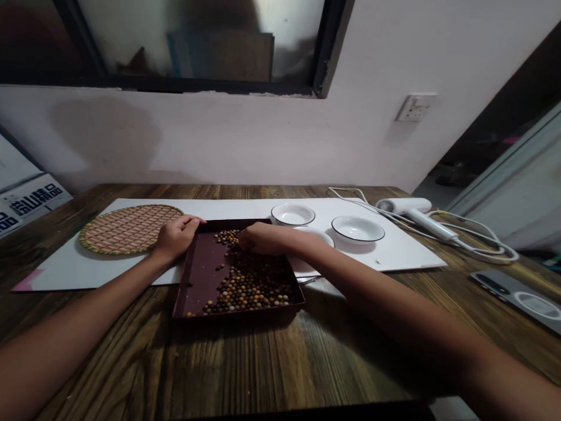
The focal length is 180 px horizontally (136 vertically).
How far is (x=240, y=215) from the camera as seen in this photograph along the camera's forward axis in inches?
20.55

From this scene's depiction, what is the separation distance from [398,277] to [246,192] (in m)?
0.523

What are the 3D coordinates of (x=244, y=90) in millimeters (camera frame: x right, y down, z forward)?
(-108, -464, 525)

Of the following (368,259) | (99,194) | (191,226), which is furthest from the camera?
(99,194)

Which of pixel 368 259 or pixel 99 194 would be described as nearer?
pixel 368 259

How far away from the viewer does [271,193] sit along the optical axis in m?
0.678

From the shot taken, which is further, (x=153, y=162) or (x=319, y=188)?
(x=319, y=188)

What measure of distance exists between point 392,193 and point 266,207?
1.829 ft

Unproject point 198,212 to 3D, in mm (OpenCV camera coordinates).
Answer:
(-240, 6, 510)

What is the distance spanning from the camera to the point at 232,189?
0.680 metres

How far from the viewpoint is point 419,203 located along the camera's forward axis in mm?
599

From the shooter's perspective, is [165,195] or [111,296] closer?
[111,296]

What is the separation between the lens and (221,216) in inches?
19.90

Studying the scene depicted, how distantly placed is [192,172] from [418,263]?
2.408ft

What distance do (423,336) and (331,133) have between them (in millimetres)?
671

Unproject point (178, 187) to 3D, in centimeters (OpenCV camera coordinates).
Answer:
(-38.6, -11.4, 65.3)

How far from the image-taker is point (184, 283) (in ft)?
0.985

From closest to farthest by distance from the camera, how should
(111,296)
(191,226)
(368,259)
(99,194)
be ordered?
(111,296), (191,226), (368,259), (99,194)

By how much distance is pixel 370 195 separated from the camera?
2.474 feet

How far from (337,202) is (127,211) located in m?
0.620

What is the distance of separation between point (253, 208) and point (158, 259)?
319mm

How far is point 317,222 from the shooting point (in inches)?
20.09

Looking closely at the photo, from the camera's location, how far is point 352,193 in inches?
29.62
